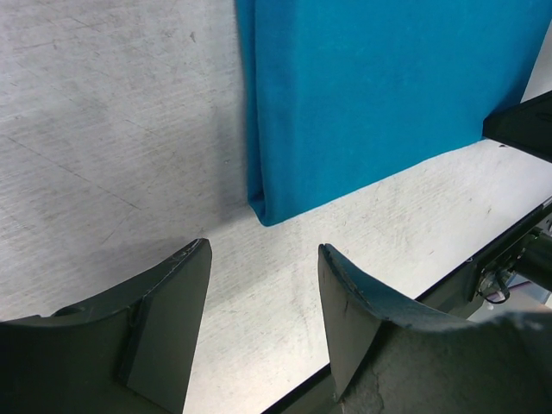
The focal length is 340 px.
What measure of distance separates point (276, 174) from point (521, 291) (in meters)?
0.576

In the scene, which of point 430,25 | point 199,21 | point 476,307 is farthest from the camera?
point 476,307

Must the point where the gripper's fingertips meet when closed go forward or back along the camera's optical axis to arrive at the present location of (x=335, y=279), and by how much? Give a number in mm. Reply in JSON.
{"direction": "back", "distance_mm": 45}

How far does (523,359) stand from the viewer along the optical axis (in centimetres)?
3.1

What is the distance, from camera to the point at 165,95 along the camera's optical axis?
11.9cm

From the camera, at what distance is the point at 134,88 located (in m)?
0.112

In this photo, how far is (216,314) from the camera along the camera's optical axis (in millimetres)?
185

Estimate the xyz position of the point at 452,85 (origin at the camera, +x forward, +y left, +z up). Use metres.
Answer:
(0.202, -0.107, 0.075)

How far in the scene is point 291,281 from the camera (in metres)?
0.210

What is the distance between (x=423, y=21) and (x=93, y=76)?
0.153m

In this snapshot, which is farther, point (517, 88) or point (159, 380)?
point (517, 88)

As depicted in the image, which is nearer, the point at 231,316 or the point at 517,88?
the point at 231,316

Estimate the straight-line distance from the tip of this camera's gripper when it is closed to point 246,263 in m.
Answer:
0.034

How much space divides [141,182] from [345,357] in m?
0.094

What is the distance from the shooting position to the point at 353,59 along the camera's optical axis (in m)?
0.151

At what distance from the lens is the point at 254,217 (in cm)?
16.8

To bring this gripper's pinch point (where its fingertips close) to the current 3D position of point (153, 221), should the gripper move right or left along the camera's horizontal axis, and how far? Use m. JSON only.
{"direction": "left", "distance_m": 0.044}

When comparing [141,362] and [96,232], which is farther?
[96,232]

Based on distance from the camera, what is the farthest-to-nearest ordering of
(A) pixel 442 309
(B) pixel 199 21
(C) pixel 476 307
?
(C) pixel 476 307 → (A) pixel 442 309 → (B) pixel 199 21

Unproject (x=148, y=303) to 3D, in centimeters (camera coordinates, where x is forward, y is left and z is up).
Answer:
(8.1, 3.0, -2.2)

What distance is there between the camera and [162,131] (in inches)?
4.88

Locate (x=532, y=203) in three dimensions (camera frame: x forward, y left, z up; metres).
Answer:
(0.402, -0.310, 0.008)

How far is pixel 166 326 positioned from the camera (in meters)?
0.094

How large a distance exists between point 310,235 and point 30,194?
0.136m

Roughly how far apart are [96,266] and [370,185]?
0.155 metres

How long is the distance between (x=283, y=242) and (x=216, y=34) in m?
0.109

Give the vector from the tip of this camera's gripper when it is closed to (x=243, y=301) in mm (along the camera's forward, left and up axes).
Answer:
(44, 12, -34)
